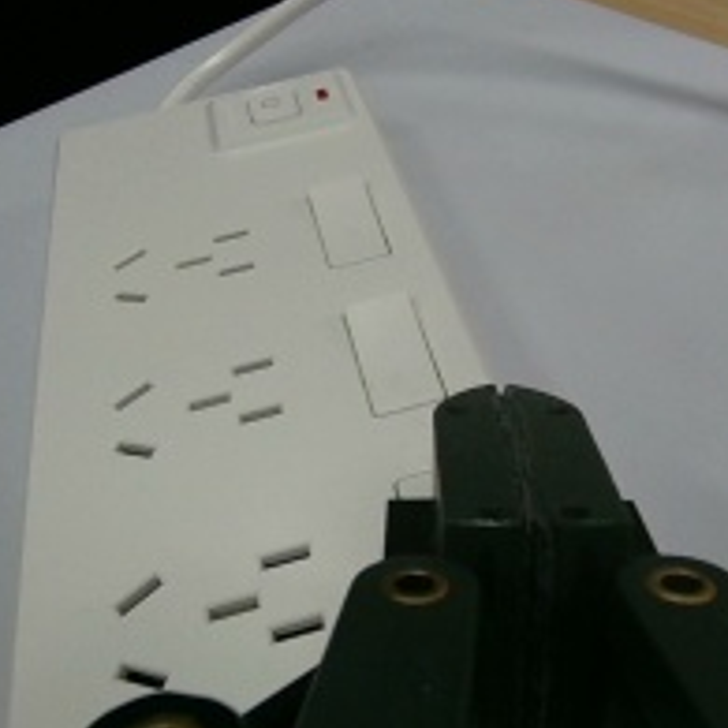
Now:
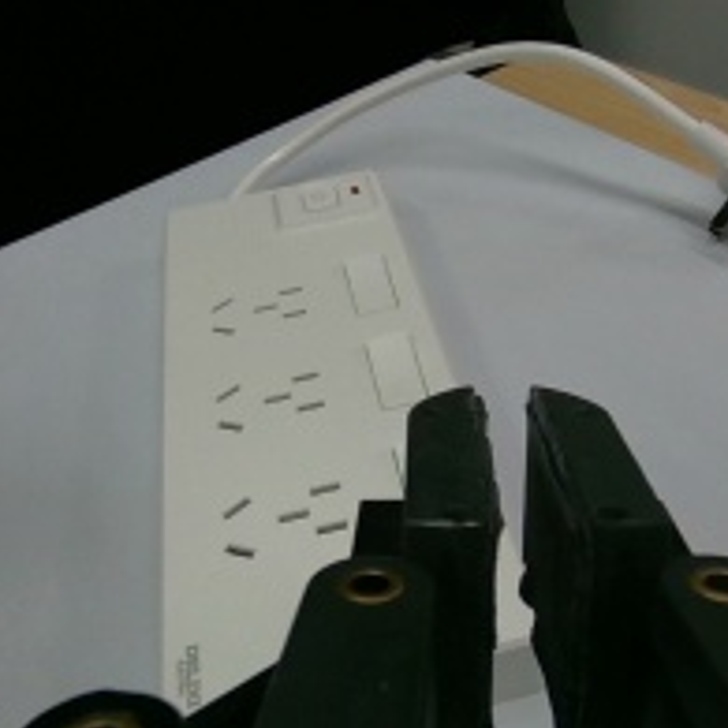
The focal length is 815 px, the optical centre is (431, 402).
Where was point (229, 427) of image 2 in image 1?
[134, 451]
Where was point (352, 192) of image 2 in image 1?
[318, 97]
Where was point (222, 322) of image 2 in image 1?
[129, 286]
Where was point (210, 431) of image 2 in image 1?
[105, 456]
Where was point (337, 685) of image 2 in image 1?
on the gripper
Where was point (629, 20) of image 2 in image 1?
out of view
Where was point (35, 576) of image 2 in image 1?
out of view
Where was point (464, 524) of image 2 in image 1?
on the gripper
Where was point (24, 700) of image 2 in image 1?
out of view
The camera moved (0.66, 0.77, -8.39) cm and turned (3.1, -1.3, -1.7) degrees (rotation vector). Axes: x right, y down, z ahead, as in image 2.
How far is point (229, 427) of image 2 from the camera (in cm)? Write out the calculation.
Same point in image 1: (134, 451)
Lens distortion: small
Corrected for the turn = (134, 451) rotated by (-3.1, 1.3, 1.7) degrees = (152, 486)
Shift in x = 152 − 229 = -77 px
Pixels from centre = 152 − 431 = -279 px
Depth = (focal length × move right − pixels from centre × move ahead) ÷ shift = (815 × 0.66 − (-279) × (-8.39)) ÷ (-77) = (537.9 − 2340.81) ÷ (-77) = -1802.91 ÷ (-77) = 23.4 cm
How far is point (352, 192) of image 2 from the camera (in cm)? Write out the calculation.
Same point in image 1: (318, 97)
Lens distortion: small
Corrected for the turn = (318, 97) rotated by (-3.1, 1.3, 1.7) degrees = (347, 144)
Shift in y = 144 − 192 = -48 px
Pixels from centre = 144 − 402 = -258 px
Depth = (focal length × move down − pixels from centre × move ahead) ÷ shift = (815 × 0.77 − (-258) × (-8.39)) ÷ (-48) = (627.55 − 2164.62) ÷ (-48) = -1537.07 ÷ (-48) = 32.0 cm
